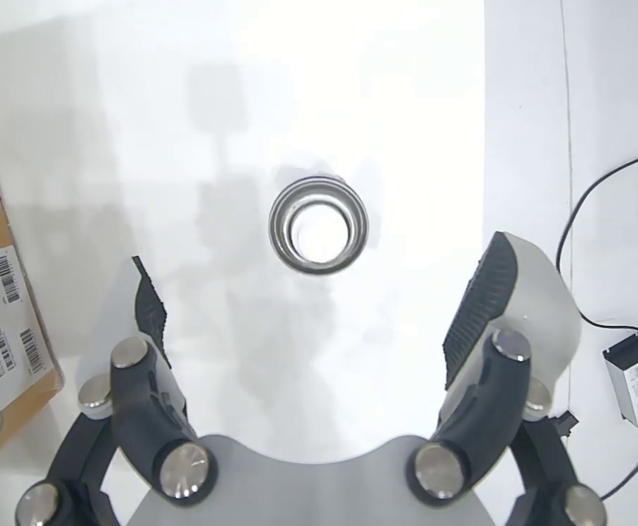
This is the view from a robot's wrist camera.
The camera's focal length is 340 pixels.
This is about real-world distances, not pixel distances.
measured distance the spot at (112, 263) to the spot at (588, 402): 47.3 inches.
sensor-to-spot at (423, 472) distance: 2.4 inches.
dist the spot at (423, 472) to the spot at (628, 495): 61.6 inches.
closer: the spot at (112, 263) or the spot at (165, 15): The spot at (165, 15).
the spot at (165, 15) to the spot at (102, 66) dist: 2.1 inches.
